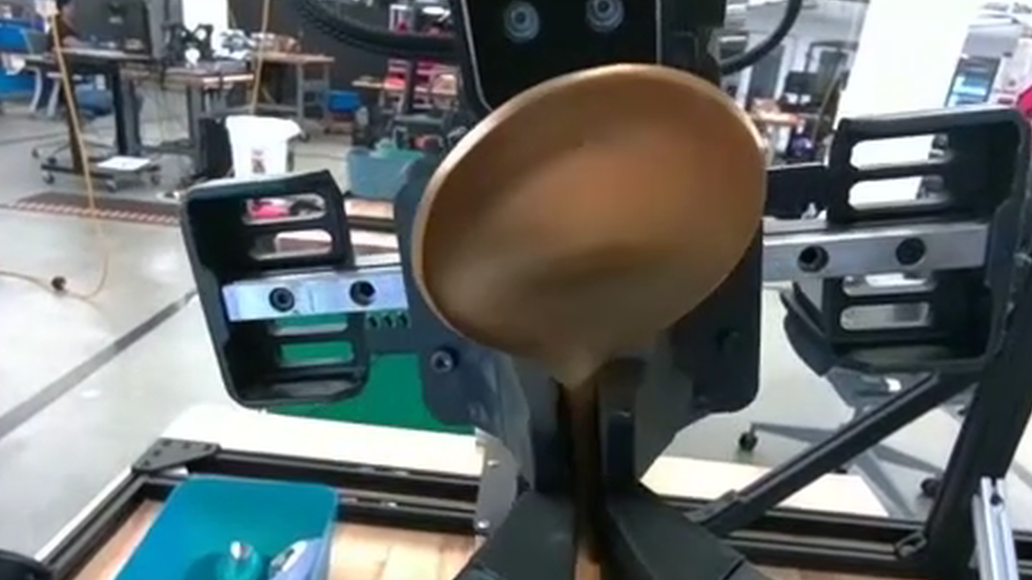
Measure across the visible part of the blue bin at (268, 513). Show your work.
Real size ≈ 14.0 cm
Opposite edges: (122, 566), (326, 571)
Size in the image = √((326 - 122)² + (571 - 566)²) = 204 px
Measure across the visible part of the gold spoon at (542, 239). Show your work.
Real size ≈ 3.4 cm
Opposite edges: (436, 176), (677, 319)
Size in the image = √((677 - 436)² + (319 - 176)²) = 280 px
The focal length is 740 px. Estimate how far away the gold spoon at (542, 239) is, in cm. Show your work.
Depth = focal length · real size / size in the image = 740 · 3.4 / 280 = 9.0 cm
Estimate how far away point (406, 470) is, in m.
0.724
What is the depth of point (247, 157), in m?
4.762
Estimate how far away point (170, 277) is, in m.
3.988
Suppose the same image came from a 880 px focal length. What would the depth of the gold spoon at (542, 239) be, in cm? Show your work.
Depth = focal length · real size / size in the image = 880 · 3.4 / 280 = 10.7 cm
